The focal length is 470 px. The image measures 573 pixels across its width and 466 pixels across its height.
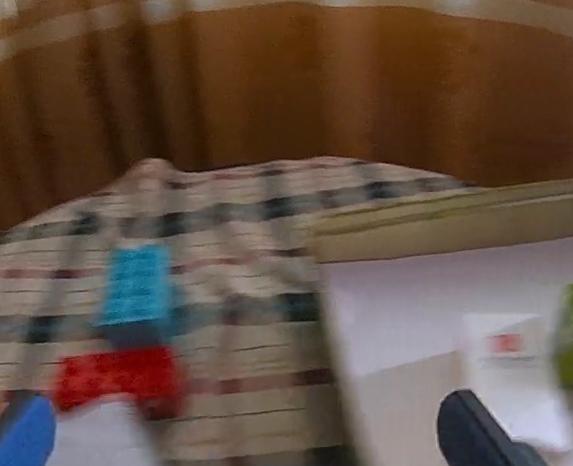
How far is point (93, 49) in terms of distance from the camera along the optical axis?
1.886ft

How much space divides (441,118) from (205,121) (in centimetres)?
29.9

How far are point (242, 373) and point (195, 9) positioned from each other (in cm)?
44.8

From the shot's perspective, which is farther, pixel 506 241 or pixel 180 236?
pixel 180 236

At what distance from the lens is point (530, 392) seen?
0.160 metres

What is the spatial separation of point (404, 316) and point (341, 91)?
35.4 cm

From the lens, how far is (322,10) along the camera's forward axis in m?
0.481

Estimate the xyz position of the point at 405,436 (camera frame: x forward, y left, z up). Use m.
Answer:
(0.179, -0.052, -0.085)

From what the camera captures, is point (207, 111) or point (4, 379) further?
point (207, 111)

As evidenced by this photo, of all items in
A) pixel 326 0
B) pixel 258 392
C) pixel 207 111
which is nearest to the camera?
pixel 258 392

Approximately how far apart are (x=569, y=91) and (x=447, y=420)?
51.9cm

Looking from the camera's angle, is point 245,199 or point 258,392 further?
point 245,199

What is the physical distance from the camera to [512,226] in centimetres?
27.2

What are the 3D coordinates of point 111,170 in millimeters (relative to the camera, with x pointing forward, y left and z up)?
(673, 266, 99)

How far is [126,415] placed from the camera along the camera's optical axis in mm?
175

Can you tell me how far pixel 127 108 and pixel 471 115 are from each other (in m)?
0.462

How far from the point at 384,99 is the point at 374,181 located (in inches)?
8.28

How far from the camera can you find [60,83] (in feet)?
1.918

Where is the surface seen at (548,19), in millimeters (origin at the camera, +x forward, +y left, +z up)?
(460, -325, 264)

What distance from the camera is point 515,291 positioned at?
24.5 cm

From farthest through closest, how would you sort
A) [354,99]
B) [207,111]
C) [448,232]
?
[207,111] → [354,99] → [448,232]

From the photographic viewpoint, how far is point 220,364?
0.231 m

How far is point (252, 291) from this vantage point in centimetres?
27.8
